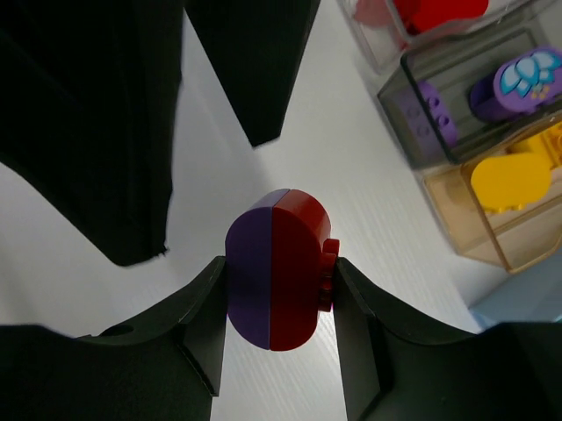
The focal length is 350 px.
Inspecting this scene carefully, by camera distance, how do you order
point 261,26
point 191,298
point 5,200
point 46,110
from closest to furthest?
point 46,110 < point 191,298 < point 261,26 < point 5,200

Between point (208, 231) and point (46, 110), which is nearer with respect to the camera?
point (46, 110)

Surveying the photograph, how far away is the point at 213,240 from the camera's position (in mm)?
274

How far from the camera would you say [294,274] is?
0.426ft

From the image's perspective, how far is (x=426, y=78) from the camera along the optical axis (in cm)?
28.6

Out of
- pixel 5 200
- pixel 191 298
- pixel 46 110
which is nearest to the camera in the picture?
pixel 46 110

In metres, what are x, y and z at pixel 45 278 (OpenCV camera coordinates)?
(-0.188, 0.049, 0.265)

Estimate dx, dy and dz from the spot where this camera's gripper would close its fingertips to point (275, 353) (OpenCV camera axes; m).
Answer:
(-0.007, 0.090, 0.128)

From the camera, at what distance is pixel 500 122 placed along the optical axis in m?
0.282

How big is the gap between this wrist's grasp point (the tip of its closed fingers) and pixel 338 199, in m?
0.144

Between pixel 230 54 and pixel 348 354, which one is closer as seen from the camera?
pixel 348 354

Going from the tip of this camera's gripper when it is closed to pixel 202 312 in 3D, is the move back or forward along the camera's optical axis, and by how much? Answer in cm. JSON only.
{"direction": "back", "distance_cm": 5.8}

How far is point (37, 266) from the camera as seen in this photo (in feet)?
0.868

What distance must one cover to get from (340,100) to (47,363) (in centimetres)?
27.8

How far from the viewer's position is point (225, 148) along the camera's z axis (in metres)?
0.276

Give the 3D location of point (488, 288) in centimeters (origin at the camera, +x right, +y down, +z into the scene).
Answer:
(17.0, 6.2, 28.9)

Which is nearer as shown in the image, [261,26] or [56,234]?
[261,26]

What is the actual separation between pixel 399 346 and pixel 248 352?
23.6cm

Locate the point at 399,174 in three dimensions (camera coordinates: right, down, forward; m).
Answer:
(0.092, -0.034, 0.285)

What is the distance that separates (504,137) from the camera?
23.6 cm

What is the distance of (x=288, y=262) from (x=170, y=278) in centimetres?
17.3

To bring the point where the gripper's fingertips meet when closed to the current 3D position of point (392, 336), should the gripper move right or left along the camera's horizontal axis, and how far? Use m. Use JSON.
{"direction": "right", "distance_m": 0.023}

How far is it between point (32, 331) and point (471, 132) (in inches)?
12.74

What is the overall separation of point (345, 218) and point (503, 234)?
0.448 feet

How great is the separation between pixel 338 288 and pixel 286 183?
6.40 inches

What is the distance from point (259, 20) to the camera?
124 mm

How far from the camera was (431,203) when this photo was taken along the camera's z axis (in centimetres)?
28.7
